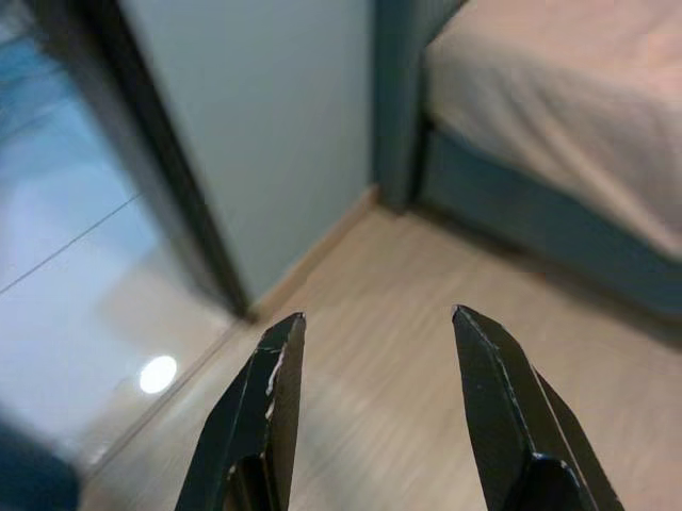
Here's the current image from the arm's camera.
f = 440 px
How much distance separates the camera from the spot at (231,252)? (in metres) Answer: 0.724 metres
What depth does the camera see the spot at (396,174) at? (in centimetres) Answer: 93.7 centimetres
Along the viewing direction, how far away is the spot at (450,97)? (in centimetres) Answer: 77.7 centimetres
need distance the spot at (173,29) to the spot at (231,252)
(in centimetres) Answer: 37.0 centimetres
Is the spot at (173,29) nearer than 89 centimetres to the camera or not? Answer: yes
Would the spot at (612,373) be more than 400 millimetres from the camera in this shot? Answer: yes
